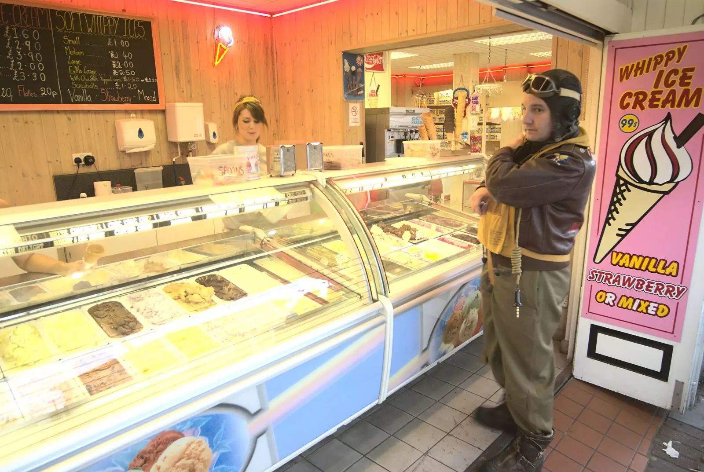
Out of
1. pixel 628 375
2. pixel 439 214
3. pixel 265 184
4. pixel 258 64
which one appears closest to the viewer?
pixel 265 184

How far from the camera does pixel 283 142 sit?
311 centimetres

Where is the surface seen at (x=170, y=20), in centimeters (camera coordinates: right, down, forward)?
(-232, -276, 588)

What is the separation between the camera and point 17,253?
5.85 ft

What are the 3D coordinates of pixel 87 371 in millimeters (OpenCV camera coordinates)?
(-1091, 560, 1896)

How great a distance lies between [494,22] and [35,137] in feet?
16.4

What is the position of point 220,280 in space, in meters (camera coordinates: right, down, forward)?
(-0.77, 0.26, 2.71)

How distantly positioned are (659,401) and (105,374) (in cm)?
355

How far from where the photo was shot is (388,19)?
5.65 metres

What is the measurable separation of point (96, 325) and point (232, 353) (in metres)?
0.68

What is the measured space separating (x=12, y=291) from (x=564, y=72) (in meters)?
3.02

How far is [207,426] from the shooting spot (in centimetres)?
193

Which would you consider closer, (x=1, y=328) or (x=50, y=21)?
(x=1, y=328)

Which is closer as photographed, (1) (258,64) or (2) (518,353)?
(2) (518,353)

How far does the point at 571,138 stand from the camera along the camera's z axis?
97.8 inches

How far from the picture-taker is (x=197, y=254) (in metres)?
2.93

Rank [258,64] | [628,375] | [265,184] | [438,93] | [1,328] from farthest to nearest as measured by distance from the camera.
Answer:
[438,93]
[258,64]
[628,375]
[265,184]
[1,328]

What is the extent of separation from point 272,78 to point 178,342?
5.90 meters

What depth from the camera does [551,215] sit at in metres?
2.47

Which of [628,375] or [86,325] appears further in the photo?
[628,375]

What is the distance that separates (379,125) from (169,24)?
3.13m

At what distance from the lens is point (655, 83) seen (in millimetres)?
2996

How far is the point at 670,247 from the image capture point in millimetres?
3074
